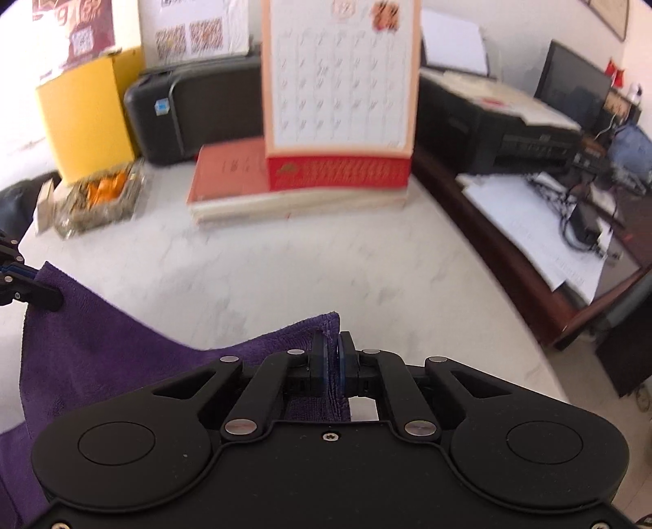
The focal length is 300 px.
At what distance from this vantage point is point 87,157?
407 millimetres

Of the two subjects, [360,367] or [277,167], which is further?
[277,167]

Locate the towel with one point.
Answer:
(102, 349)

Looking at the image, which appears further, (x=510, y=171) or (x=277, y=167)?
(x=510, y=171)

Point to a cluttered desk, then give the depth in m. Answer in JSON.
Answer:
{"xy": [571, 227], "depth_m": 0.394}

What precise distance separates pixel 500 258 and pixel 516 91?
0.496 metres

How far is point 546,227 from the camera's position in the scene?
393 millimetres

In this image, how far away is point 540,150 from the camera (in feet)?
1.520

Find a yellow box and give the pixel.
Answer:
[87, 118]

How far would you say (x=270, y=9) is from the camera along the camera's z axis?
0.213m

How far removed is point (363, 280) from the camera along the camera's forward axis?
0.949 feet

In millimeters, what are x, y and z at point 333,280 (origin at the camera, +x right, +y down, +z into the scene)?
(3, 11, 289)

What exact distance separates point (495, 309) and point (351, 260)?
0.155 meters

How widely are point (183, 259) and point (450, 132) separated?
47.0 centimetres

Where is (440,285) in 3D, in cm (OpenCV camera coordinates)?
(10.9, 1.7, 28.8)

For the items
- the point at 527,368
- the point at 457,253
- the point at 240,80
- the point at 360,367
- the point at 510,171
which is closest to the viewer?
the point at 360,367

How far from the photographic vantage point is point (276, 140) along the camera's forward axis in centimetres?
30.2

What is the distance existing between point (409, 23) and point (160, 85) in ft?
1.134

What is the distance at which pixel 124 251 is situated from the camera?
0.307m

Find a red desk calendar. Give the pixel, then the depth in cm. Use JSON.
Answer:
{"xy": [338, 101], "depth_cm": 28.0}

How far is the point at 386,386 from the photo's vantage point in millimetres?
74
